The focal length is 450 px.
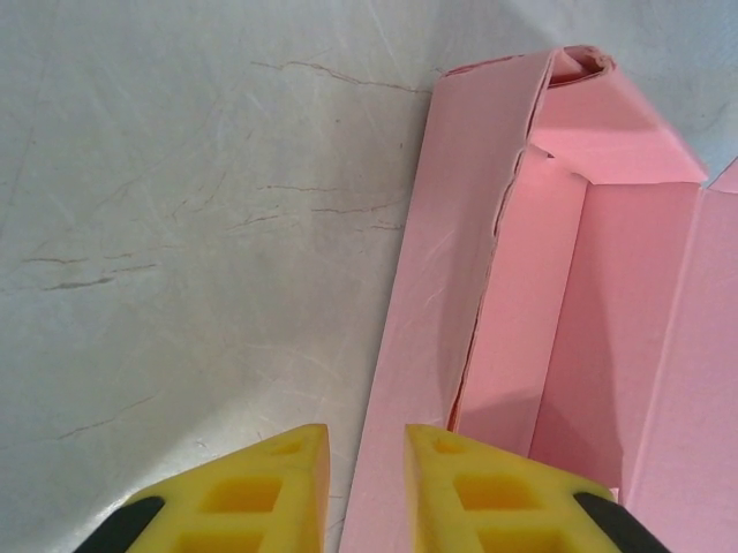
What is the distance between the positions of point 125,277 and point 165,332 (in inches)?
0.53

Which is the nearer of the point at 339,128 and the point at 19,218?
the point at 19,218

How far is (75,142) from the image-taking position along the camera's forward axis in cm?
7.5

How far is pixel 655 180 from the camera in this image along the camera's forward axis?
0.543 ft

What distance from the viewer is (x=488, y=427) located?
168 mm

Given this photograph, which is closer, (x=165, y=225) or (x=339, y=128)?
(x=165, y=225)

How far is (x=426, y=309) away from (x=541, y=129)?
6.7 centimetres

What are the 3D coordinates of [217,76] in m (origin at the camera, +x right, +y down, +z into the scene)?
(-0.028, -0.039, 0.088)

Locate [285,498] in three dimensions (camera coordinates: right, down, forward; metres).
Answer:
(-0.011, 0.031, 0.063)

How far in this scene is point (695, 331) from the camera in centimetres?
16.4

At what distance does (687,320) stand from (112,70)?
191 mm

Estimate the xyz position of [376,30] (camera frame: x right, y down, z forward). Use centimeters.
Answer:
(0.3, -6.1, 11.0)

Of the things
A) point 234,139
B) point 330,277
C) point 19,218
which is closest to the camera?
point 19,218

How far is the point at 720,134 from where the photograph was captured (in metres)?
0.295

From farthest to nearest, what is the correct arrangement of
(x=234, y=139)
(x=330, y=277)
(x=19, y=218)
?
(x=330, y=277), (x=234, y=139), (x=19, y=218)

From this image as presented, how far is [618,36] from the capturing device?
0.188 m

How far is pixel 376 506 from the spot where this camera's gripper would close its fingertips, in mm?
36

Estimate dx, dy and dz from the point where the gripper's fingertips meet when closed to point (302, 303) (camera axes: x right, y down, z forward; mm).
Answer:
(-15, -29, 16)

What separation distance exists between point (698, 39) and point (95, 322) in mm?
315

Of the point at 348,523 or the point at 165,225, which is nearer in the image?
the point at 165,225

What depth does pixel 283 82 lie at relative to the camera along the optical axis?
0.097 metres

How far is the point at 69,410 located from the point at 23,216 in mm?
35

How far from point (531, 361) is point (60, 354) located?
0.159m

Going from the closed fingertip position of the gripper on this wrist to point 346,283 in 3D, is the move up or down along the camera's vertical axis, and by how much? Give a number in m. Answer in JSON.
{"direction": "up", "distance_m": 0.034}

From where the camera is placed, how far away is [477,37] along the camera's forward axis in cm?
13.3

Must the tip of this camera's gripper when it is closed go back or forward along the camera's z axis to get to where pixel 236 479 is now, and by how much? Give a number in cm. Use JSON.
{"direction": "back", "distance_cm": 2.3}

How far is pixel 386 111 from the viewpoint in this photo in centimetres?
11.6
